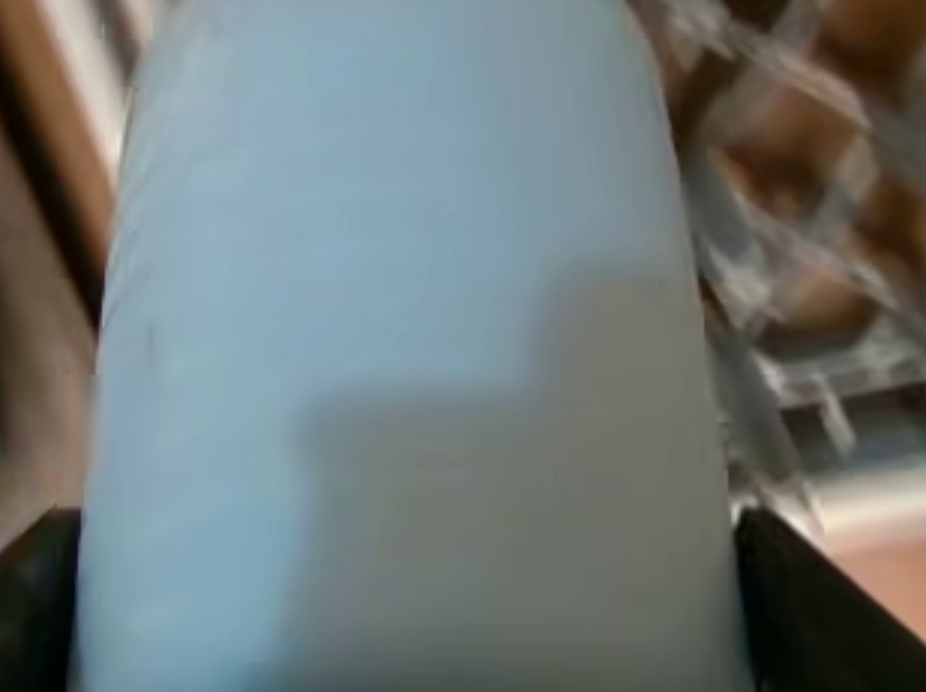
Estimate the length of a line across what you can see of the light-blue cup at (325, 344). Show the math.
Real size ~ 5.8 cm
Opposite edges: (100, 344), (705, 344)
Size in pixels = 705 - 100 = 605 px
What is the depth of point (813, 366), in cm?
27.5
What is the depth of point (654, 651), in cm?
7.3
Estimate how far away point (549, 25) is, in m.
0.10
